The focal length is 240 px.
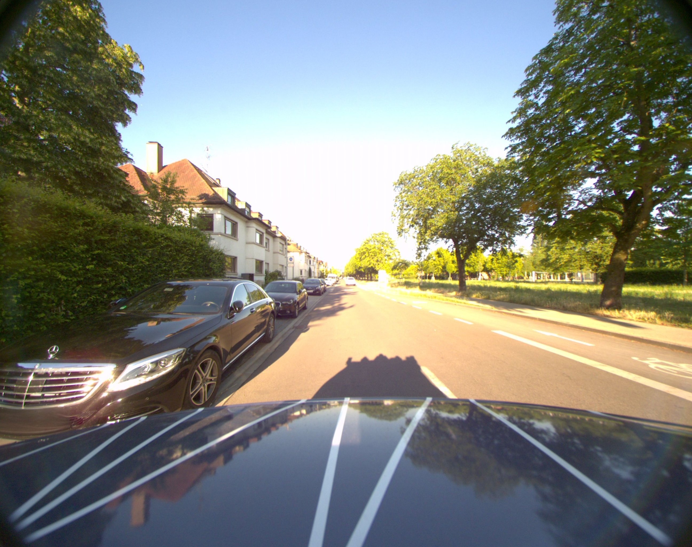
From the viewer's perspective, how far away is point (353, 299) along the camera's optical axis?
18033 millimetres

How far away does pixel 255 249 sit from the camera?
23.4m

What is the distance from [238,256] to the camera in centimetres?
2132

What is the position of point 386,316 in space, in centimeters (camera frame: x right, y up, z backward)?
(160, -166, -1007)

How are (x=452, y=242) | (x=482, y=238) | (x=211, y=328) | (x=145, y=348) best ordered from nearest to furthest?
(x=145, y=348) → (x=211, y=328) → (x=482, y=238) → (x=452, y=242)

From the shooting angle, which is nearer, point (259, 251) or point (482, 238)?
point (482, 238)

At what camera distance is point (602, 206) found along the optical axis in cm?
934

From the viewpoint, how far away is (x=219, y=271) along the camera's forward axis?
11454 mm

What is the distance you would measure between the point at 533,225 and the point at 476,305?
4.48 m

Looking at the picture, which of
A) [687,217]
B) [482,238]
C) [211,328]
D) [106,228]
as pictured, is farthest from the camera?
[482,238]

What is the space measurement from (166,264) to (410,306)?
10822mm

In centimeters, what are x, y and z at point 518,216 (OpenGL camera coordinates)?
(969, 340, -1380)

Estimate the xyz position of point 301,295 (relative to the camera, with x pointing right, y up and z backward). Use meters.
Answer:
(-1.96, -0.83, -10.28)

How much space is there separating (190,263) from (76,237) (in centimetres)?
430

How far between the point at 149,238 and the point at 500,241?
1857cm

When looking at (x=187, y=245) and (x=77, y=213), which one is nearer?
(x=77, y=213)

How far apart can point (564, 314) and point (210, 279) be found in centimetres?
1400

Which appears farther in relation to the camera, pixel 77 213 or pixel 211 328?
pixel 77 213

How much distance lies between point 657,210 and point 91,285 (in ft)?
57.4

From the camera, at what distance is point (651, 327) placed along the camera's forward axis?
21.4ft

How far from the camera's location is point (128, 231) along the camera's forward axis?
686 cm

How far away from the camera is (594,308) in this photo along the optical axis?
889cm

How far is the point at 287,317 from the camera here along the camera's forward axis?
8.88m
